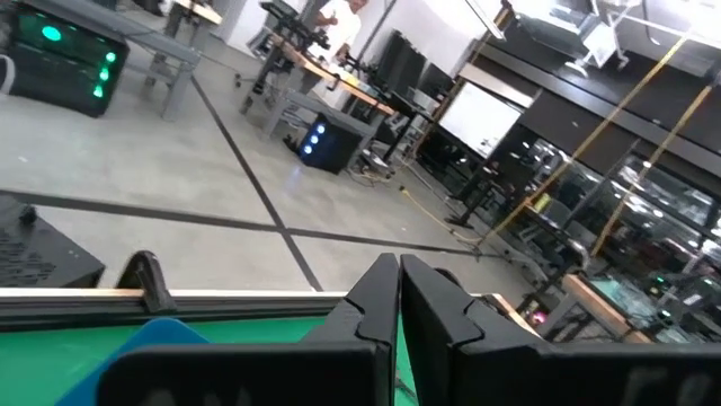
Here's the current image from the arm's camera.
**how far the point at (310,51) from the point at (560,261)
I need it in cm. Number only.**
333

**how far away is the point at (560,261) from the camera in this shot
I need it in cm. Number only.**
393

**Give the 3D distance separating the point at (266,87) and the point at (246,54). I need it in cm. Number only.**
175

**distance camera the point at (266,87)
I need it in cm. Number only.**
346

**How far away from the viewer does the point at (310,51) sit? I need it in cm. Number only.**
318

